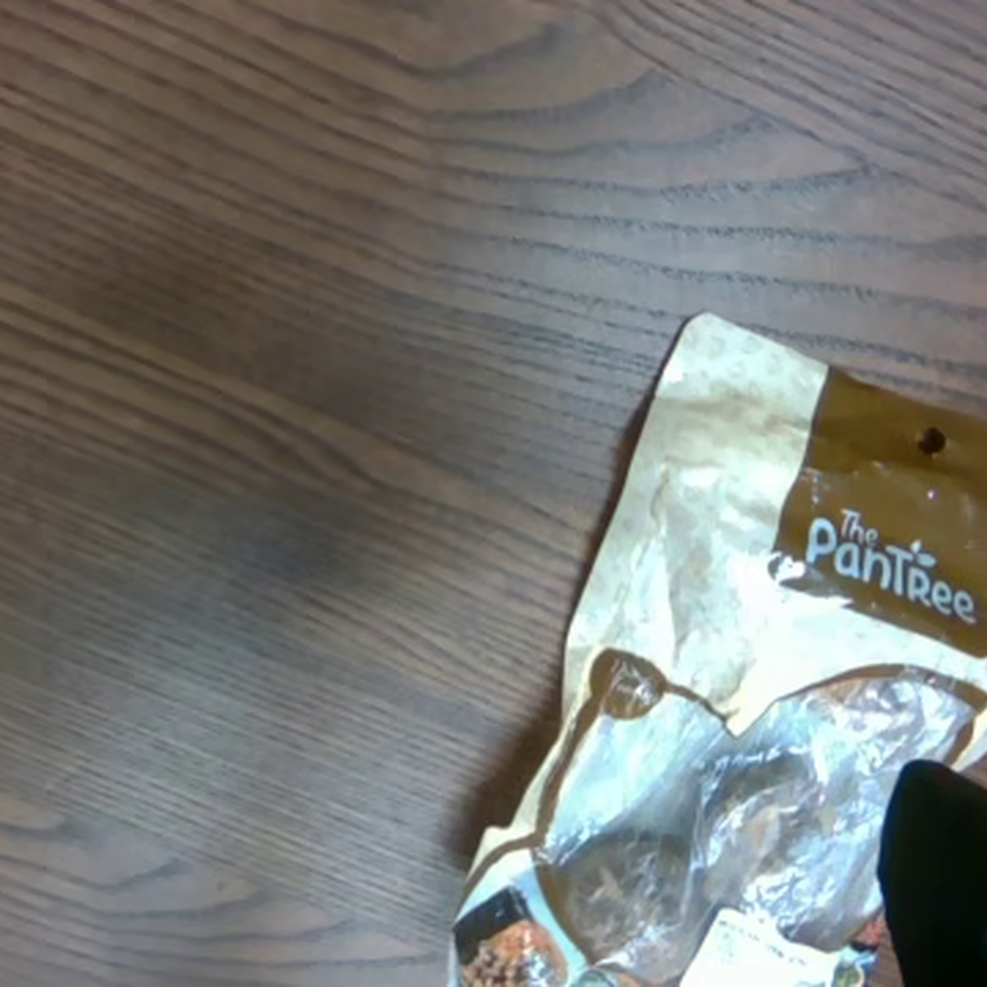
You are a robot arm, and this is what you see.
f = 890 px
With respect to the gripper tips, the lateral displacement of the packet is 0.132 meters to the right.
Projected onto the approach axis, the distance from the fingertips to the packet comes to 0.144 meters.
